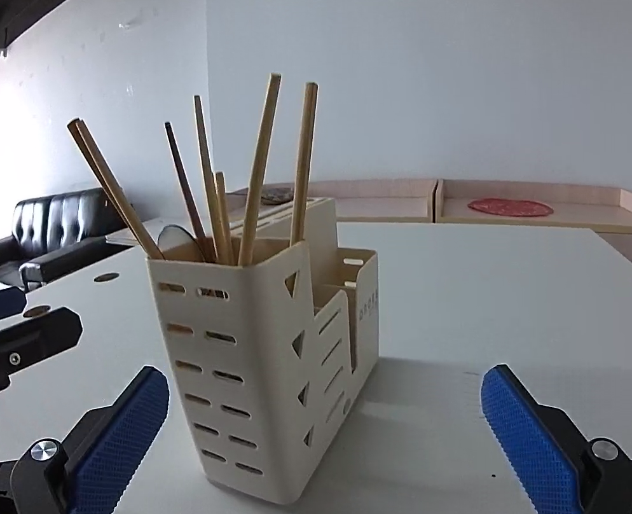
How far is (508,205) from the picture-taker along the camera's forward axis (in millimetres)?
1289

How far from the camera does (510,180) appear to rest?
1380mm

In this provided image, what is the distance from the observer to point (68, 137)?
2.439m

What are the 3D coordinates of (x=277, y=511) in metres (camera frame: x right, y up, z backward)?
(-0.026, -0.165, -0.215)

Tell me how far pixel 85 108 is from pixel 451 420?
9.629 feet

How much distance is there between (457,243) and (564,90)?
98.7 cm

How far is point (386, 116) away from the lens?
1.488 metres

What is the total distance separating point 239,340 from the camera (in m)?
0.181

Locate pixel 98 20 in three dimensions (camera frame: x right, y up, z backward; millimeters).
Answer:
(-1546, 1676, -2079)

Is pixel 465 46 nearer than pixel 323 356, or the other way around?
pixel 323 356

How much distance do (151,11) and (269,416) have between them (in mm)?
2562

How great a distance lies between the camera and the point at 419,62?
1.375 m

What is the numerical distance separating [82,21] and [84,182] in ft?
4.093

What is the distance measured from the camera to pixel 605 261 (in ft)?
1.996

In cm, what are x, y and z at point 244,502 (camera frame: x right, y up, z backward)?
(-4.9, -16.4, -22.2)

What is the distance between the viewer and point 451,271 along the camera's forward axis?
62.6cm

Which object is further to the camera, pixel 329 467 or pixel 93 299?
pixel 93 299

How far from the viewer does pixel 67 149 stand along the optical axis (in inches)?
97.09

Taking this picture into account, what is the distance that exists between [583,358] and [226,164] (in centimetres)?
173.1

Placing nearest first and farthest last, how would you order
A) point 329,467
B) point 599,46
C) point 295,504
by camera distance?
point 295,504, point 329,467, point 599,46

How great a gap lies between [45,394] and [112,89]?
2.474 meters

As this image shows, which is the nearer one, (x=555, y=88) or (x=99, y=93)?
(x=555, y=88)

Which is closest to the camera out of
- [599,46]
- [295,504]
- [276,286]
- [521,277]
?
[276,286]
